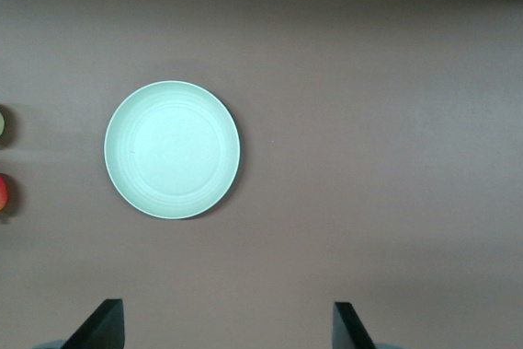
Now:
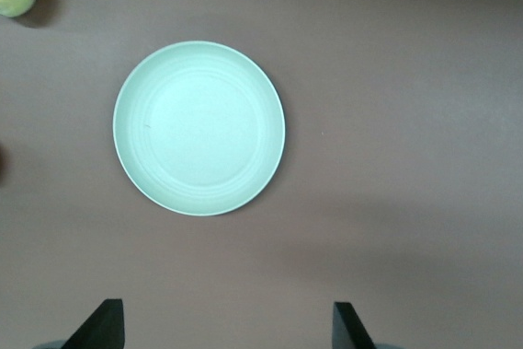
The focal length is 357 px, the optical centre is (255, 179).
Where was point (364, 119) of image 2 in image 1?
[303, 126]
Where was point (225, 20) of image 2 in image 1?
[185, 63]
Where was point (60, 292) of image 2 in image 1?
[71, 300]
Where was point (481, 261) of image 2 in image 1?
[421, 233]
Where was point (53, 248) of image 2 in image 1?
[63, 262]
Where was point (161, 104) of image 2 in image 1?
[141, 133]
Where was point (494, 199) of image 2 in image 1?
[422, 178]
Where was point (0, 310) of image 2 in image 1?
[22, 322]
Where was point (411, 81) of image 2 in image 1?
[336, 91]
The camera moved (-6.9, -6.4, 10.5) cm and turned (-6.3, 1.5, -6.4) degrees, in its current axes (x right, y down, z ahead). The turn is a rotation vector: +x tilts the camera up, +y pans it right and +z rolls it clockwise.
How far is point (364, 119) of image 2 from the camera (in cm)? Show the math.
Match in image 1: (303, 126)
Lens distortion: small
Corrected for the turn = (303, 126) rotated by (6.3, -1.5, 6.4) degrees = (302, 91)
Shift in x = 302 - 364 = -62 px
Pixels from centre = 302 - 255 = 47 px
Depth = (focal length * move right - pixels from centre * move ahead) / shift = (357 * (-6.9) - 47 * 10.5) / (-62) = (-2463.3 - 493.5) / (-62) = -2956.8 / (-62) = 47.7 cm
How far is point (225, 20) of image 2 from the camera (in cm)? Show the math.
Match in image 1: (185, 63)
Lens distortion: small
Corrected for the turn = (185, 63) rotated by (6.3, -1.5, 6.4) degrees = (188, 9)
Shift in x = 188 - 225 = -37 px
Pixels from centre = 188 - 255 = -67 px
Depth = (focal length * move right - pixels from centre * move ahead) / shift = (357 * (-6.9) - (-67) * 10.5) / (-37) = (-2463.3 - (-703.5)) / (-37) = -1759.8 / (-37) = 47.6 cm
